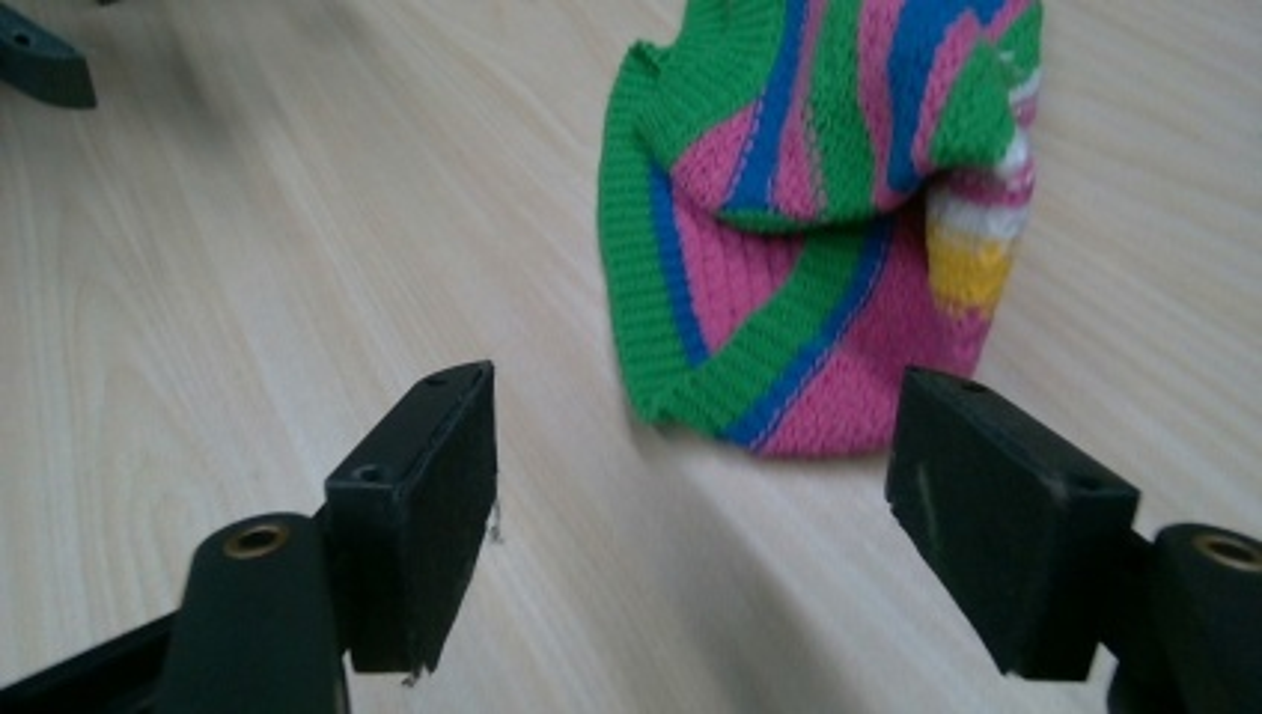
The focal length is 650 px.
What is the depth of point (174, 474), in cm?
17.7
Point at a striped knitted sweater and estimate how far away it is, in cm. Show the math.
Location: (817, 165)
Edges: (599, 227), (1022, 227)
Apparent span = 1022 - 599 = 423 px
Actual span ≈ 11.0 cm
Depth = focal length · actual span / apparent span = 650 · 11.0 / 423 = 16.9 cm
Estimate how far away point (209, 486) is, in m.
0.174
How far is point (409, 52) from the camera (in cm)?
25.4
